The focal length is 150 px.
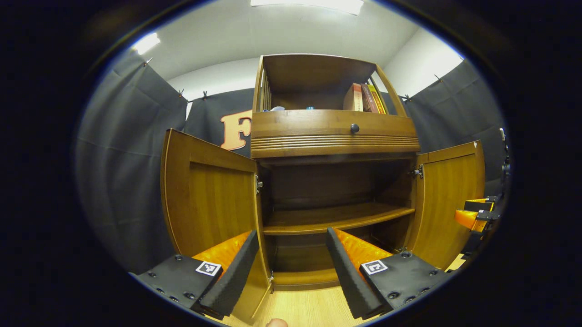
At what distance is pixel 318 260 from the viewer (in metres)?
0.57

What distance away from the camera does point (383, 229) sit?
22.72 inches

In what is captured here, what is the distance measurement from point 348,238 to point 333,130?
0.33 m

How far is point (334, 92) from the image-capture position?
836mm

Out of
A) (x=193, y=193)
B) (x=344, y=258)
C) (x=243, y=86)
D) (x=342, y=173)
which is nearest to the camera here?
(x=344, y=258)

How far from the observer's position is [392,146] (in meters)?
0.37

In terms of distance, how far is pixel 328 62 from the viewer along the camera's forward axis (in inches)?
22.68

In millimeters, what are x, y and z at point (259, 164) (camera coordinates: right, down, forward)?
(-91, -3, 424)

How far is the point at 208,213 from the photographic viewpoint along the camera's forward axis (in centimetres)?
18.1

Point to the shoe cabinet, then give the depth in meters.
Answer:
(333, 136), 0.376 meters

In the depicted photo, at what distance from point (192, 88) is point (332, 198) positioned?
1.88 meters

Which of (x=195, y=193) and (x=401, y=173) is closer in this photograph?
(x=195, y=193)

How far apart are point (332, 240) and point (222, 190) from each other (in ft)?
0.64

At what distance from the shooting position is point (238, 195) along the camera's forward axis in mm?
289

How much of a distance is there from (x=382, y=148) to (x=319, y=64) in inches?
24.46

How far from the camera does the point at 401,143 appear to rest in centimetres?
36.9

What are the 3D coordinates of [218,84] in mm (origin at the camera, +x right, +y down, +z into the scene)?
(-768, -980, 1186)

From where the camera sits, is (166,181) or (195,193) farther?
(195,193)
